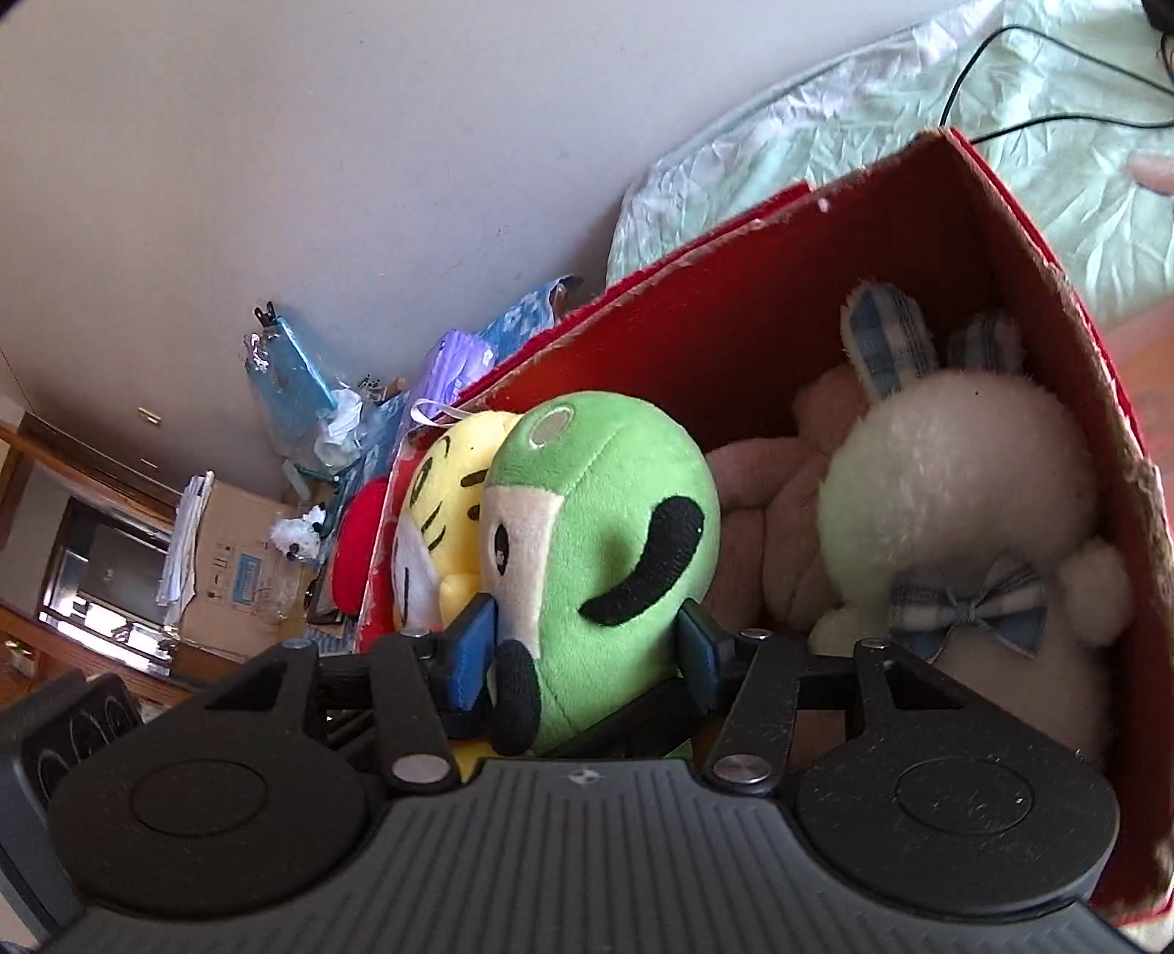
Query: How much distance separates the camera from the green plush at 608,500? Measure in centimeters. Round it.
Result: 12 cm.
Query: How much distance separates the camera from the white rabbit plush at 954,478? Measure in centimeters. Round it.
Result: 10 cm.
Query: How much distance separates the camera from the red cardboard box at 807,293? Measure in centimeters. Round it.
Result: 17 cm.
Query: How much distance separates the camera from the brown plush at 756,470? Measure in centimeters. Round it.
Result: 18 cm.
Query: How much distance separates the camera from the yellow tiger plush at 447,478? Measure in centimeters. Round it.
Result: 20 cm.
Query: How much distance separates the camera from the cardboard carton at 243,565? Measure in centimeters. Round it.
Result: 100 cm.
